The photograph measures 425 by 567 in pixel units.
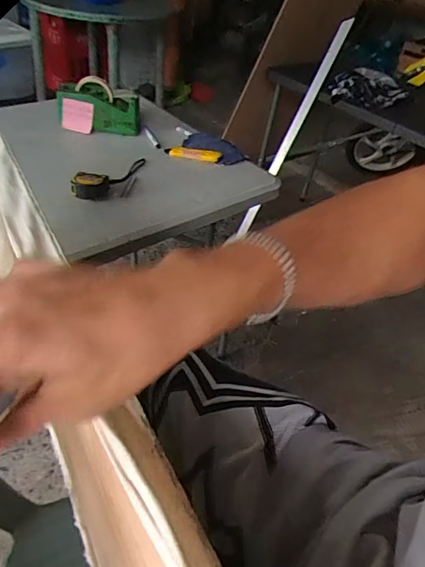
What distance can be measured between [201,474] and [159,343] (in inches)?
9.65

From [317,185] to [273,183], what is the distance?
5.955 ft

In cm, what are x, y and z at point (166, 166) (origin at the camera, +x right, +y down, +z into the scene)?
(-11.1, -28.2, 106.5)

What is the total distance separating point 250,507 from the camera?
379mm

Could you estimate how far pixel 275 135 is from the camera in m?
2.078

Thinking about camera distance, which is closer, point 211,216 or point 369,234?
point 369,234

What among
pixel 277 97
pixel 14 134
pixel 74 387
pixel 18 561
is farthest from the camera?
pixel 277 97

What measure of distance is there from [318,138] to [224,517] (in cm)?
221.2

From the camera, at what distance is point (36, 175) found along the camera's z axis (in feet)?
3.628

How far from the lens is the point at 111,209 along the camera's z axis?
936 mm

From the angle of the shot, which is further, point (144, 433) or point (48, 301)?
point (144, 433)

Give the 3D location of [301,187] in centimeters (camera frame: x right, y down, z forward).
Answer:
(53.4, -58.0, 265.1)

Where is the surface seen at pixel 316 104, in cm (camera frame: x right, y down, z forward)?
(39.8, -69.0, 169.6)

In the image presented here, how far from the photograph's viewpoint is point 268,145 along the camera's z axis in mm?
2097

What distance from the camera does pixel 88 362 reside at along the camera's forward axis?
19.6 cm

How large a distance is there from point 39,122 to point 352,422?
1.349 metres

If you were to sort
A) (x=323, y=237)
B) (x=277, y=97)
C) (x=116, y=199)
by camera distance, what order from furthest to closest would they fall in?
(x=277, y=97) → (x=116, y=199) → (x=323, y=237)

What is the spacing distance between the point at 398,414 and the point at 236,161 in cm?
107.4

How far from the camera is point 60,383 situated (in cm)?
19.9

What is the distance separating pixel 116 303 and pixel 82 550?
73.8cm

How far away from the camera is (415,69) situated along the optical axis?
2.410 meters

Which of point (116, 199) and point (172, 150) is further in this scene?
point (172, 150)

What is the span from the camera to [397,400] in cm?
158.2
